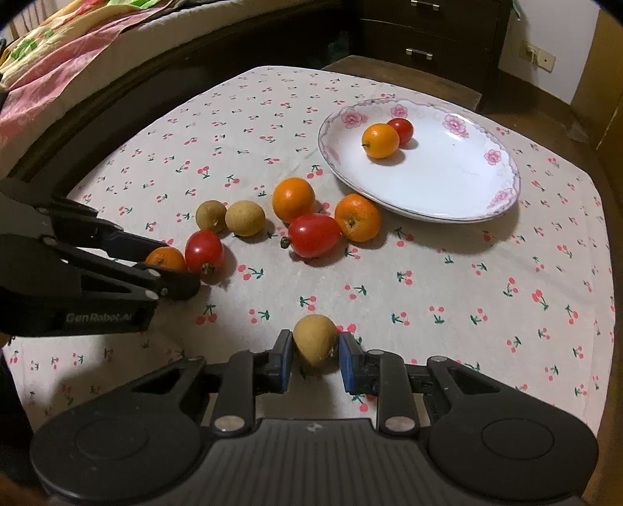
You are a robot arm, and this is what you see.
<question>After exchanging the positions of the orange seen at (x=358, y=216) and the dark drawer chest, would the camera see the dark drawer chest as the more distant of the two?</question>
<answer>no</answer>
<question>When a scanner sweeps this picture from top to bottom, does it reach the dark drawer chest later than the orange seen at (x=358, y=216)?</question>
<answer>no</answer>
<question>In standard image coordinates, where y grows downward, which of the dark drawer chest or the orange seen at (x=358, y=216) has the smaller y value?</question>
<answer>the dark drawer chest</answer>
<question>If only the left half of the picture were kept, would the dark drawer chest be cropped out?</question>
<answer>yes</answer>
